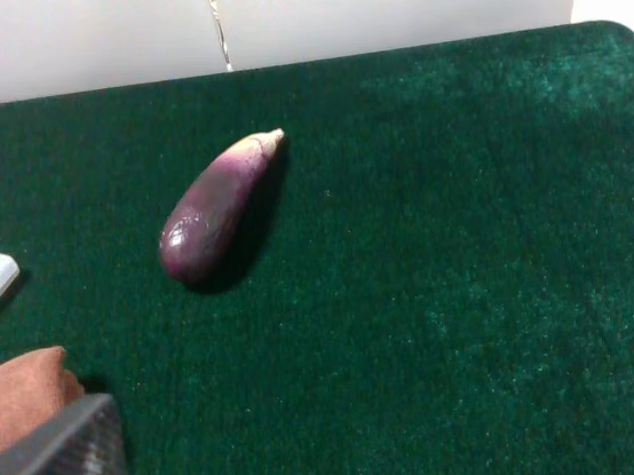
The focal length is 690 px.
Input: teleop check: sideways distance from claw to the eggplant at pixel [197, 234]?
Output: 11.7 centimetres left
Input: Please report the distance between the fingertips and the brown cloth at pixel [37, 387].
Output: 33.9 centimetres
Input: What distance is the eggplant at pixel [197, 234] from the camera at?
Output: 47.2 centimetres
